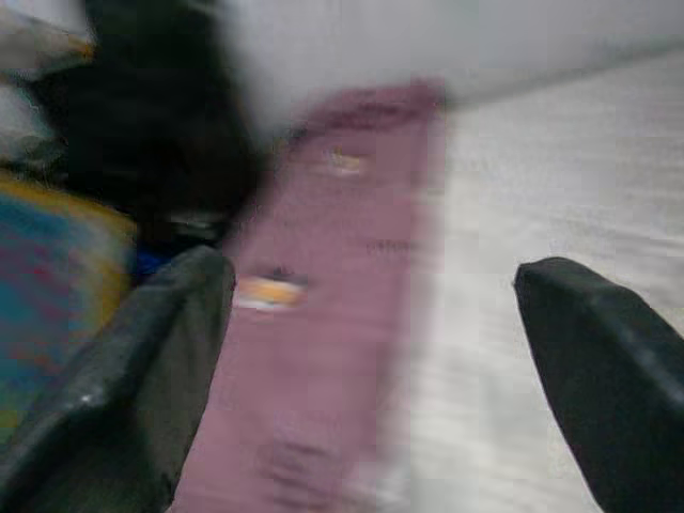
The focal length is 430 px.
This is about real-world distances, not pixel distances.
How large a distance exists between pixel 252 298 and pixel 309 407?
0.291 m

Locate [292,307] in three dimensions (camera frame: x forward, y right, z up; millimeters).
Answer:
(698, -79, -88)

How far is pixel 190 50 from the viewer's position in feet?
3.084

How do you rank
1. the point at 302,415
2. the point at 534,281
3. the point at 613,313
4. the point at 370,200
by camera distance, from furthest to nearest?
the point at 370,200
the point at 302,415
the point at 534,281
the point at 613,313

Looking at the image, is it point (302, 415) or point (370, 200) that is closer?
point (302, 415)

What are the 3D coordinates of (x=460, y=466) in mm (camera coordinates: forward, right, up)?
(423, 115, -208)

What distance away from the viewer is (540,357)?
3.68 inches

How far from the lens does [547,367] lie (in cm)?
9.0

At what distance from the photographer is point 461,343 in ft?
1.791

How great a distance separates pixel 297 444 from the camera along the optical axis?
1.571 feet

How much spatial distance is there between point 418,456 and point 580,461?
1.332 feet

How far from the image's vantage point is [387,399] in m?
0.476

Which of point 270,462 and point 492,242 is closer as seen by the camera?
point 270,462

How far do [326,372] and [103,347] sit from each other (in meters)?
0.507

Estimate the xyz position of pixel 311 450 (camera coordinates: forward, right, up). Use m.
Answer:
(0.468, -0.032, -0.213)

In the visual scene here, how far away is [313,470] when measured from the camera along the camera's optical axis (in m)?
0.447

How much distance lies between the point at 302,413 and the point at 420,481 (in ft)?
0.503

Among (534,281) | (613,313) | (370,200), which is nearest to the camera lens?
(613,313)

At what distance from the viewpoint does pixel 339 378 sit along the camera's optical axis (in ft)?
1.744

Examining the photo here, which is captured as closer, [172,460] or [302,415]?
[172,460]

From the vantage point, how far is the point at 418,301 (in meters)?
0.608

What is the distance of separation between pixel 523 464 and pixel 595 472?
389mm
